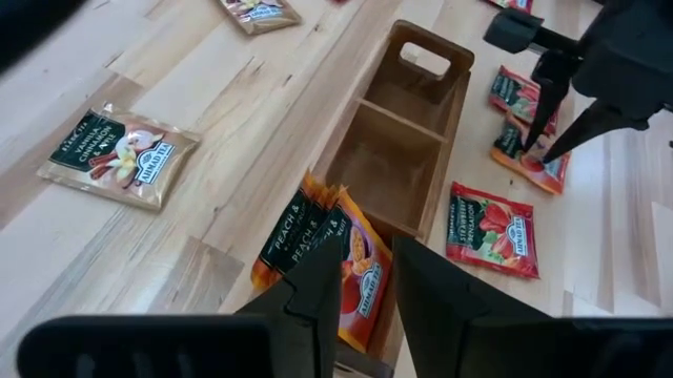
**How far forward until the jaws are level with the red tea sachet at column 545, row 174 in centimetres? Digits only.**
20.0

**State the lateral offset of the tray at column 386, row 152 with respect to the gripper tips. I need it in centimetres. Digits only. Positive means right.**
2.6

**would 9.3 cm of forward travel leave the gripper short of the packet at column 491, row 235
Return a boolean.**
true

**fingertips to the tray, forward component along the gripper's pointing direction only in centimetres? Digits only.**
16.1

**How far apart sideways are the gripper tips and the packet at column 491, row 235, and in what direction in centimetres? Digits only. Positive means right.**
10.8

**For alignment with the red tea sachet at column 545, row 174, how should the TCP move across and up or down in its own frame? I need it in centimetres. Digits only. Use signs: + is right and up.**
17.8, -3.5

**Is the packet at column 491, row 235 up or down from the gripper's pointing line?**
down

